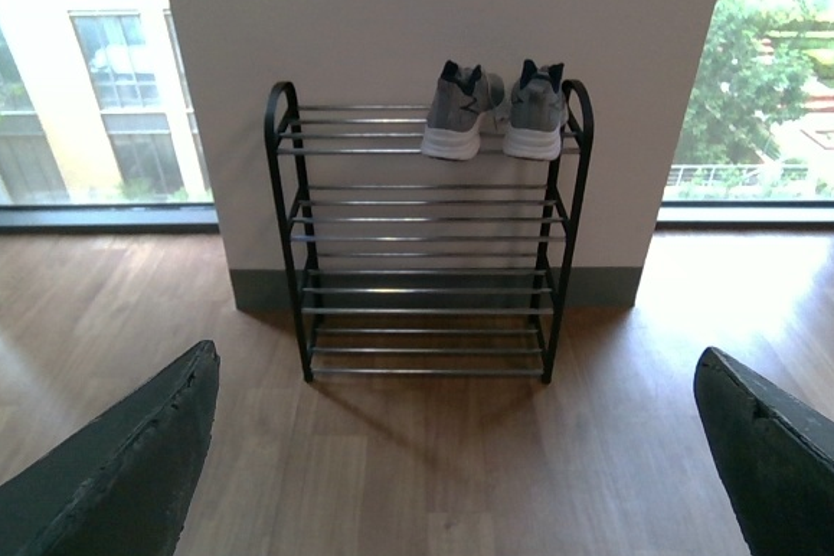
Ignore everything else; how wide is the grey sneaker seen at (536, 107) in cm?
My estimate is 7.3 centimeters.

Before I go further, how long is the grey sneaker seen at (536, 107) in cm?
It comes to about 12.5 centimeters.

